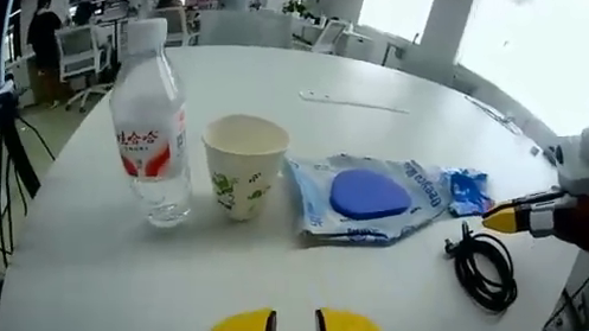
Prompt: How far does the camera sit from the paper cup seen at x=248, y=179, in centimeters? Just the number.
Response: 19.7

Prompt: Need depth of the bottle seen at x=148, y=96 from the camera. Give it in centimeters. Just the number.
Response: 13.0

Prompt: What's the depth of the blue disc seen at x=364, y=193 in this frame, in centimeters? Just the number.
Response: 27.9

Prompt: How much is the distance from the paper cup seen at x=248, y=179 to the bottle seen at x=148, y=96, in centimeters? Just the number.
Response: 10.0

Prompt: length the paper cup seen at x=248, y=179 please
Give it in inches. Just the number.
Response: 3.4

